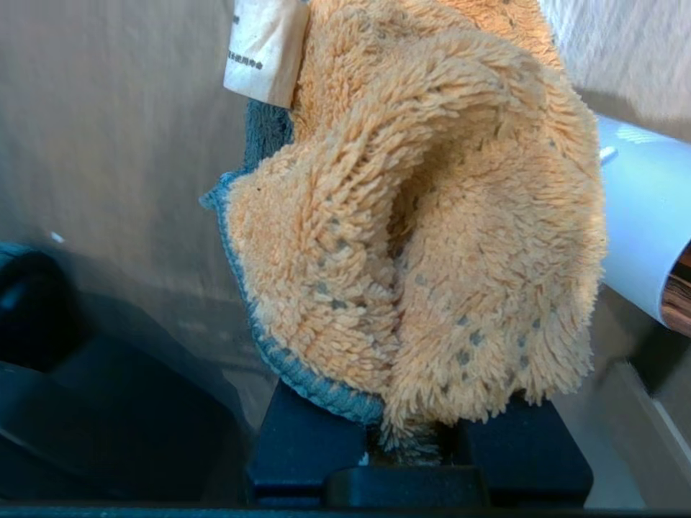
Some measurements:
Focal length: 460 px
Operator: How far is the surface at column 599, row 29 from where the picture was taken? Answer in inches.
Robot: 13.0
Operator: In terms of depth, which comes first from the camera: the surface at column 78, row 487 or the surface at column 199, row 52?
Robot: surface at column 78, row 487
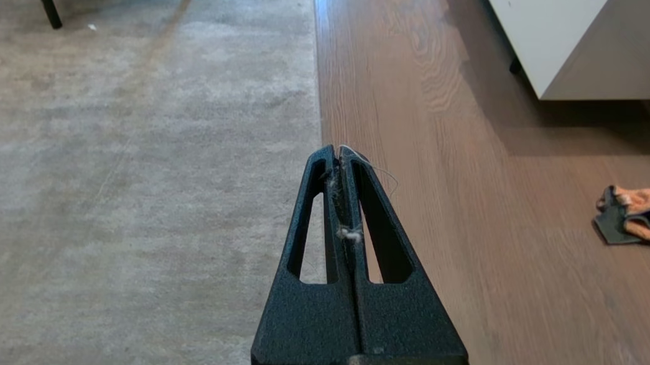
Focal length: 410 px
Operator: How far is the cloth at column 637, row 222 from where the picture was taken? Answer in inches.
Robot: 32.5
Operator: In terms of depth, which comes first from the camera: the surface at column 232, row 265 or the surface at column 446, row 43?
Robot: surface at column 232, row 265
